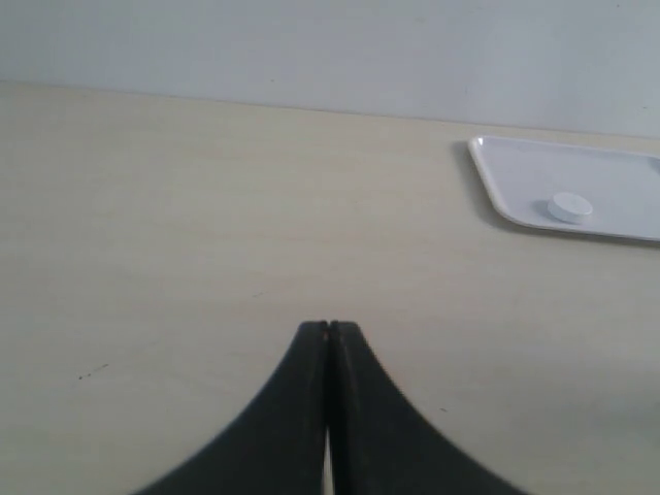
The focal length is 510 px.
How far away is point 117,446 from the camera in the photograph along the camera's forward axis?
282 millimetres

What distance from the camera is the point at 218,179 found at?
0.52 m

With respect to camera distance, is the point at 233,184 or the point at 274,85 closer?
the point at 233,184

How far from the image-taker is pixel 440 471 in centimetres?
6.3

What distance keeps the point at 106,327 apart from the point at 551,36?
1.980 ft

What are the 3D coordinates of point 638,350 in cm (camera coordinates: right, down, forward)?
(23.2, 9.4, 38.3)

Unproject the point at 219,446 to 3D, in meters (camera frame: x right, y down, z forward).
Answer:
(-0.015, 0.030, 0.069)

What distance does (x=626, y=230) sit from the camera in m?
0.52

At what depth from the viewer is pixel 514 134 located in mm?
697

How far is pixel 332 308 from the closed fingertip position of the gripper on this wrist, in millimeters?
265

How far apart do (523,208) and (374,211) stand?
15.9 cm

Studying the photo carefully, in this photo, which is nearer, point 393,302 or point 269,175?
point 393,302

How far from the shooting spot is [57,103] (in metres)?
0.62

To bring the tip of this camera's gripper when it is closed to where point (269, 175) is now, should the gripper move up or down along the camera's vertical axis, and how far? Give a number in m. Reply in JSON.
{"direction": "up", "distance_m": 0.083}

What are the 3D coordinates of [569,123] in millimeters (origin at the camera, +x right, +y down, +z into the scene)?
(338, -142, 718)

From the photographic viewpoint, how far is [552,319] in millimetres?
400

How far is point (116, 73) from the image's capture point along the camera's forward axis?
65.6 cm

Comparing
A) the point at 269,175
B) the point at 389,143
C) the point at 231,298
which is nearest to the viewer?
the point at 231,298

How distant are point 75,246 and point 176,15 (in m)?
0.34

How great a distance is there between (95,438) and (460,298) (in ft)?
0.89

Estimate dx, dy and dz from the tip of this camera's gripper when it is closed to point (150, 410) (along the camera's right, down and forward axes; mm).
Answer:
(-106, 78, 181)

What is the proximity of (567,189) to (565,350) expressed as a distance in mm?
255

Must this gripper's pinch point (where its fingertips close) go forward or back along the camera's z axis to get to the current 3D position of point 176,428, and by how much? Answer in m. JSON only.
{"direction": "forward", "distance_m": 0.174}

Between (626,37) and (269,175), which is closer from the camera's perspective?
(269,175)

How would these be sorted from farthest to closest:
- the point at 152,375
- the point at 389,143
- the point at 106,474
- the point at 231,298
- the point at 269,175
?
1. the point at 389,143
2. the point at 269,175
3. the point at 231,298
4. the point at 152,375
5. the point at 106,474

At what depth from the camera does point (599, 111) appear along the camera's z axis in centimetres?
70.8

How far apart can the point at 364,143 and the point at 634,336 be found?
13.77 inches
